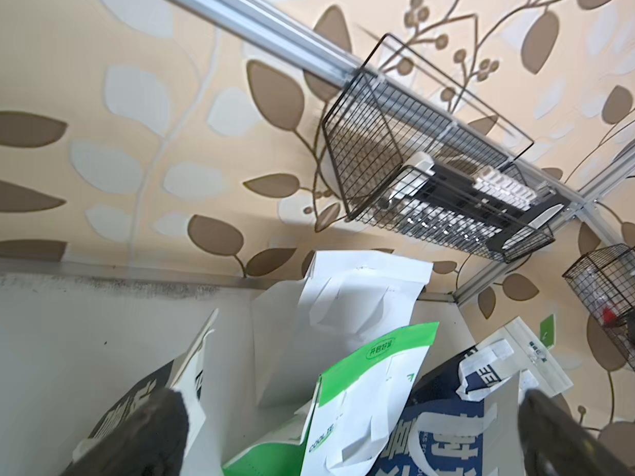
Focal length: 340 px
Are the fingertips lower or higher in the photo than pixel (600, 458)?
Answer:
higher
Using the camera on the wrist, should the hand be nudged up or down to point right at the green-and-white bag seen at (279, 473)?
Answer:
down
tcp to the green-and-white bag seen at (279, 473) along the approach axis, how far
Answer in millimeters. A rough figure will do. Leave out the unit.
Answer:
167
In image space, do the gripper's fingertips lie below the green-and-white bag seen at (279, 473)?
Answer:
no
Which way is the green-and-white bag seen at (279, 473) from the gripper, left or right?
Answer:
left
